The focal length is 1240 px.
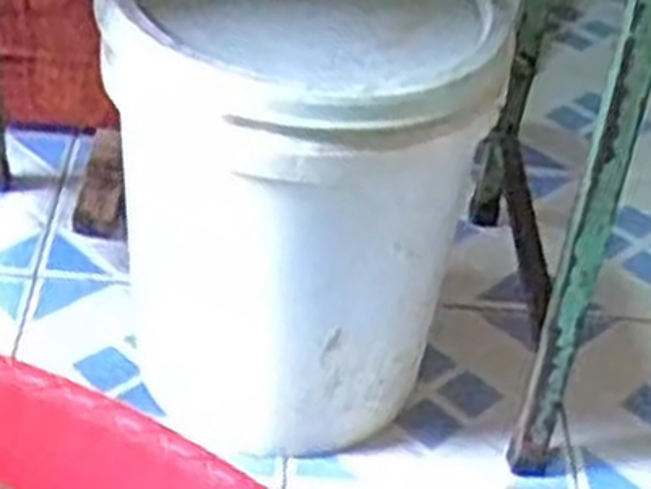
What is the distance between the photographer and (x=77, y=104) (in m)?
1.326

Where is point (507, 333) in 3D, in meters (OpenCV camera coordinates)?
(0.173, 0.085, 1.182)

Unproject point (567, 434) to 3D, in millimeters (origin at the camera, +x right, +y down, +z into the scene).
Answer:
(208, 164, 1064)

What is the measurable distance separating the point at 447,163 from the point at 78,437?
0.536 metres

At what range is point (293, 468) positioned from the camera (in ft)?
3.322

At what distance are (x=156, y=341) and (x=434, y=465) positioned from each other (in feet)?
0.840

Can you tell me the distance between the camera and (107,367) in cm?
108.8

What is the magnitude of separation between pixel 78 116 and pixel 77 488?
989 mm

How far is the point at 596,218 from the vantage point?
89.5cm

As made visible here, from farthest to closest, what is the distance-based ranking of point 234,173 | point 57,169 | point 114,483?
point 57,169 → point 234,173 → point 114,483

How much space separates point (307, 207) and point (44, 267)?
42.5 centimetres

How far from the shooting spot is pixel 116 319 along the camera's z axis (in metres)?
1.103

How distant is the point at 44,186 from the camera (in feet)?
4.191

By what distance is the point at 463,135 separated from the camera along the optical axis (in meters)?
0.865

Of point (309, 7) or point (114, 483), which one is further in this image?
point (309, 7)

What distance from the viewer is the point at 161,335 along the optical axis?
1.033 metres

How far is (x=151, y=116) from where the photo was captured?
0.878 meters

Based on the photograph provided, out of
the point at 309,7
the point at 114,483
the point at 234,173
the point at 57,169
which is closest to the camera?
the point at 114,483

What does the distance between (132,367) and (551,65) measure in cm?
72.4

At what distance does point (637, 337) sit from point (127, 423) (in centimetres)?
87.3

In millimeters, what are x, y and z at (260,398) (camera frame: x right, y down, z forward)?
(-53, 125, 996)

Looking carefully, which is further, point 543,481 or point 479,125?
point 543,481
